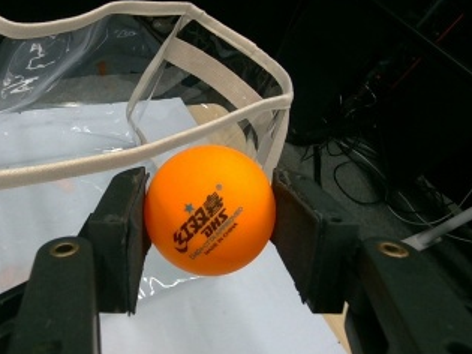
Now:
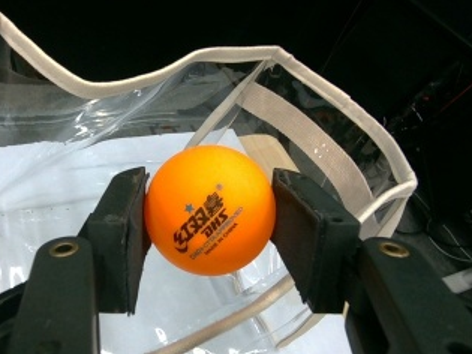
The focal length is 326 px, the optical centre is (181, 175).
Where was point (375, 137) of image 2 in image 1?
[275, 75]
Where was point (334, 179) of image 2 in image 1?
[250, 118]
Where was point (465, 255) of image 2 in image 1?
[419, 220]
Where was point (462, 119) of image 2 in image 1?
[409, 94]
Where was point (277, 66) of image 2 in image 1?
[194, 22]
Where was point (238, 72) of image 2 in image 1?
[157, 26]
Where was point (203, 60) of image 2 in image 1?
[119, 12]
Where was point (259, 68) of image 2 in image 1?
[179, 24]
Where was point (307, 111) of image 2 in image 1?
[224, 61]
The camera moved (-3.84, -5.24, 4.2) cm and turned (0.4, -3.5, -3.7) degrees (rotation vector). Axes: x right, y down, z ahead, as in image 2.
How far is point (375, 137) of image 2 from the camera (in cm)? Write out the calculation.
Same point in image 1: (275, 75)
Lens distortion: small
Corrected for the turn = (275, 75) rotated by (-0.4, 3.5, 3.7) degrees = (303, 83)
Parallax in x = 303 - 375 = -72 px
Pixels from centre = 303 - 181 = 122 px
Depth = (focal length * move right - pixels from centre * move ahead) / parallax = (326 * (-3.84) - 122 * 4.2) / (-72) = (-1251.84 - 512.4) / (-72) = -1764.24 / (-72) = 24.5 cm
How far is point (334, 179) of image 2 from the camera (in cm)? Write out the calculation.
Same point in image 1: (250, 118)
Lens distortion: small
Corrected for the turn = (250, 118) rotated by (-0.4, 3.5, 3.7) degrees = (275, 125)
Parallax in x = 275 - 334 = -59 px
Pixels from centre = 275 - 181 = 94 px
Depth = (focal length * move right - pixels from centre * move ahead) / parallax = (326 * (-3.84) - 94 * 4.2) / (-59) = (-1251.84 - 394.8) / (-59) = -1646.64 / (-59) = 27.9 cm
